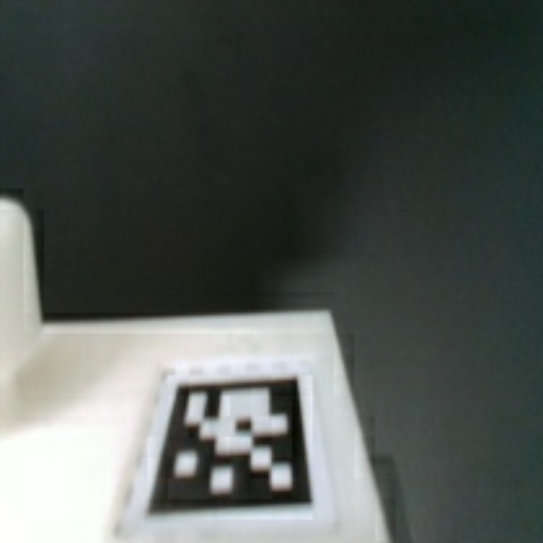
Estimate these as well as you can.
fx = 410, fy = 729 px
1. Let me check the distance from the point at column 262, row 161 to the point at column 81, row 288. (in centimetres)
5.1 cm.
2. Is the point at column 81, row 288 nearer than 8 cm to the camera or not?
No.
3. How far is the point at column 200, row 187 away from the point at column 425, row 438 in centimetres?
7.7 cm.
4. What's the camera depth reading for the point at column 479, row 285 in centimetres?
11.3 cm.
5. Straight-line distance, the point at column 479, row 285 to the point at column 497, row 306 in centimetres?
0.7 cm.
